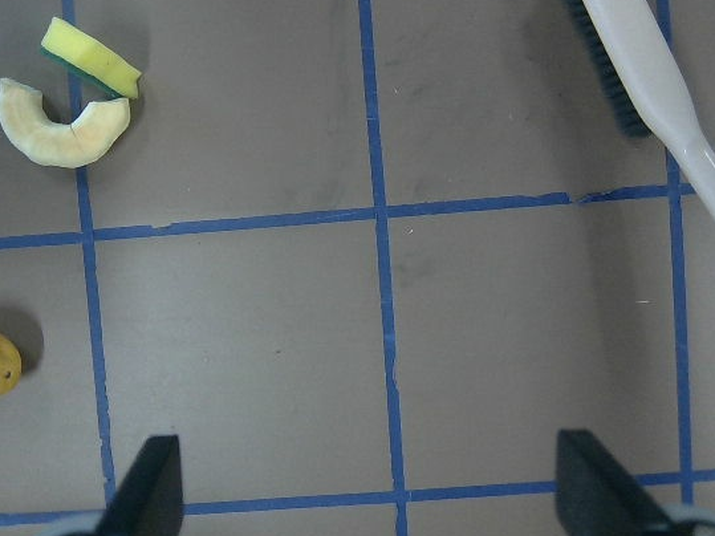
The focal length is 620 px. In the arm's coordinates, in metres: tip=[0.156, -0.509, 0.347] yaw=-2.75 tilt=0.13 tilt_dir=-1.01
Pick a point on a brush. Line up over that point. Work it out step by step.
Brush: at (642, 81)
Spot straight below the gripper: (348, 304)
Gap right in the image: about 0.213 m
Gap up in the image: about 0.162 m
Image right, in the arm's axes = (cos(yaw), sin(yaw)) = (cos(-2.75), sin(-2.75)) = (-0.924, -0.382)
Image up, in the arm's axes = (-sin(yaw), cos(yaw)) = (0.382, -0.924)
Move = gap right * image right + gap up * image up = 0.213 * (-0.924, -0.382) + 0.162 * (0.382, -0.924) = (-0.135, -0.231) m
Goal = tip + move = (0.156, -0.509) + (-0.135, -0.231) = (0.021, -0.740) m
Distance to move = sqrt((-0.135)^2 + (-0.231)^2) = 0.268 m
Already lined up (within 0.02 m)? 0.268 >= 0.02, so no
